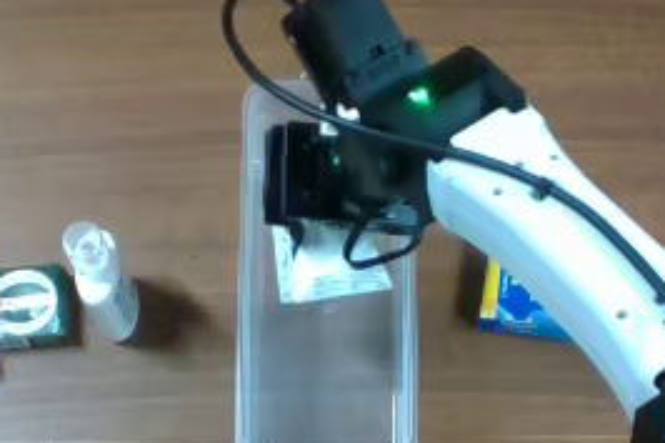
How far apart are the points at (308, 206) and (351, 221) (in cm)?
3.2
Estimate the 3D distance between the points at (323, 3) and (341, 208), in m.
0.158
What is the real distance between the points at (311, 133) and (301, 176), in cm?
3.0
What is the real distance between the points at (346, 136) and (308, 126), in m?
0.049
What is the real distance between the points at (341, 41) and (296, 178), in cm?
13.2
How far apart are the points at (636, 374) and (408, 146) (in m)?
0.173
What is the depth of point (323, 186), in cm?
75.7
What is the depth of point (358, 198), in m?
0.730
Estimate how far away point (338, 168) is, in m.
0.725
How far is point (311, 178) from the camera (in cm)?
75.9
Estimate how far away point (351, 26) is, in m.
0.642
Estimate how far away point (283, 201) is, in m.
0.757
